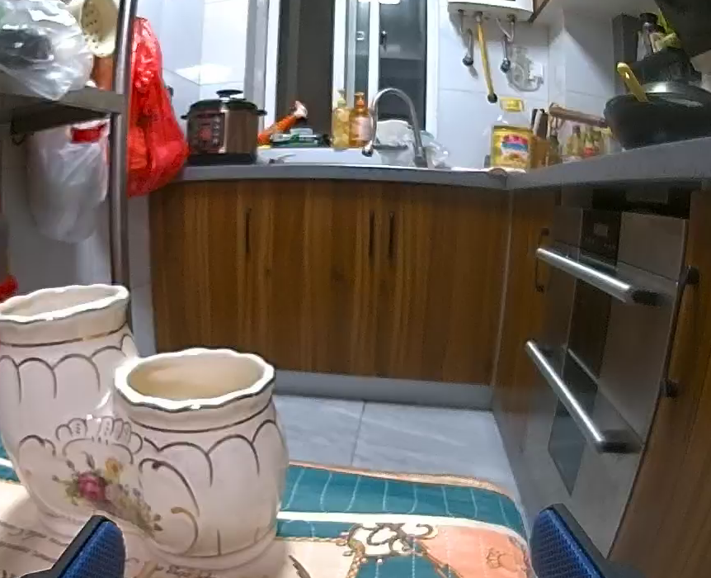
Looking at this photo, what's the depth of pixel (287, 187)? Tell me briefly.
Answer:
Depth: 1.61 m.
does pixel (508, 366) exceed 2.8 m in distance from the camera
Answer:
No
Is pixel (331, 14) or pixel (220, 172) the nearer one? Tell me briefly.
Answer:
Going with pixel (220, 172).
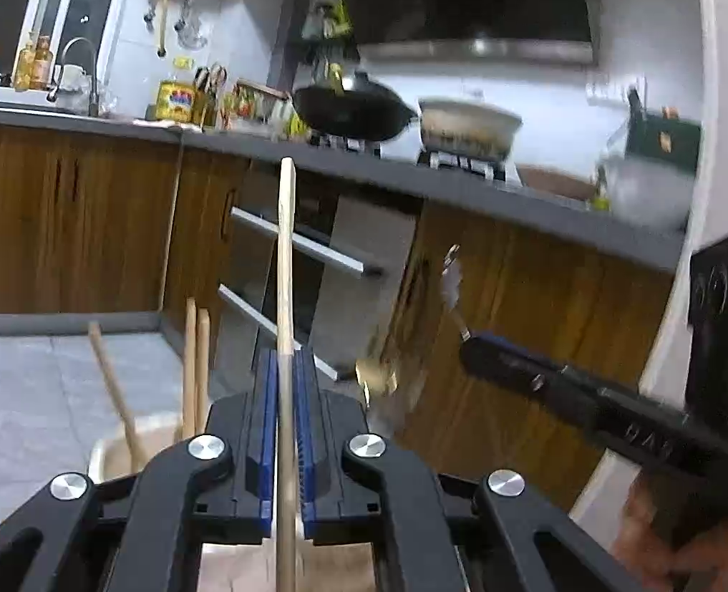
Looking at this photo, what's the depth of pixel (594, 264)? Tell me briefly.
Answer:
Depth: 0.51 m.
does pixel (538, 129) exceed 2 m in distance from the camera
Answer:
No
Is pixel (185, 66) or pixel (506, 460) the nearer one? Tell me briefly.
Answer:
Going with pixel (506, 460).
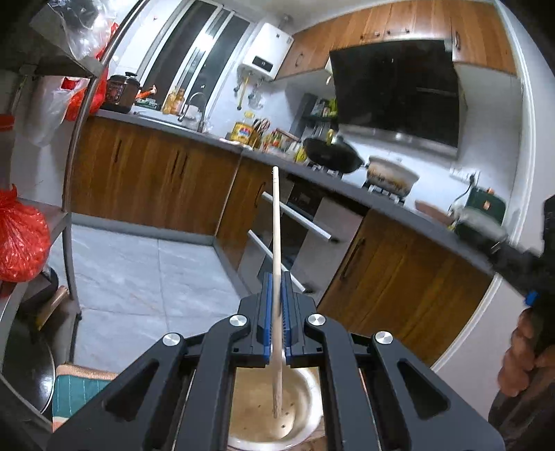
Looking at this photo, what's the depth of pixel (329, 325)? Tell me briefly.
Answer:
Depth: 0.07 m.
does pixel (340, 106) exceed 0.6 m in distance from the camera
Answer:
Yes
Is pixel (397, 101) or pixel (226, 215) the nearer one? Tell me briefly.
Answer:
Going with pixel (397, 101).
